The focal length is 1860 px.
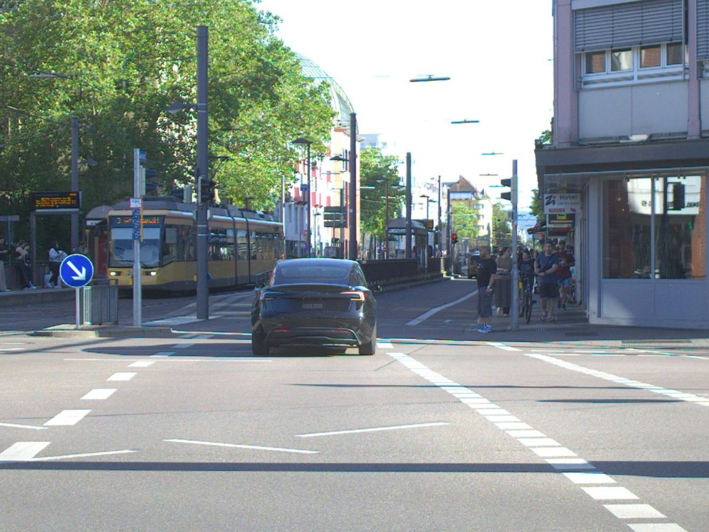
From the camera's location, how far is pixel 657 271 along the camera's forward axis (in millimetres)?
46476

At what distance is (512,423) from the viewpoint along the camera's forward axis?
15.9 meters

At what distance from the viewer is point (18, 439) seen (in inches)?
587

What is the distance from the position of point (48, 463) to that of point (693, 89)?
26.0 meters

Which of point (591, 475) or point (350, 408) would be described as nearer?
point (591, 475)

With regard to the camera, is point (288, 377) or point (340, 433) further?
point (288, 377)

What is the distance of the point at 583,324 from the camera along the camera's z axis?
4278 centimetres

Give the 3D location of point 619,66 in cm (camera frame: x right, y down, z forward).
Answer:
(561, -418, 3926)

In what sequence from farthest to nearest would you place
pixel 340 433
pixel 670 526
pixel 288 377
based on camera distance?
pixel 288 377 > pixel 340 433 > pixel 670 526

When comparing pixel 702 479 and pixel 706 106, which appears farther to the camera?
pixel 706 106

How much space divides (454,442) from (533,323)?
23.9 metres

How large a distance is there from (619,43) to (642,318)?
18.7 ft

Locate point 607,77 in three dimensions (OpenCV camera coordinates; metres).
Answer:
(5.35, -3.94, 39.14)

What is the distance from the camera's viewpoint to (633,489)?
11.2 meters

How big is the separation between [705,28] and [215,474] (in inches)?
1036

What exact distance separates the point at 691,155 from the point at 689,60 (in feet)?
22.9

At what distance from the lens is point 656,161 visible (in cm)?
3678

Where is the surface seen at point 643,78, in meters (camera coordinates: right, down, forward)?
(5.92, -3.82, 38.03)

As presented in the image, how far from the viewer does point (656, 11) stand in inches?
1473

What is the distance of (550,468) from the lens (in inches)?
481

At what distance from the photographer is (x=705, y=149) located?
118 ft

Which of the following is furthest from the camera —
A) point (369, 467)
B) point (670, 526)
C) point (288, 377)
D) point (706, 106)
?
point (706, 106)

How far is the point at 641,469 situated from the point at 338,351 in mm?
14292
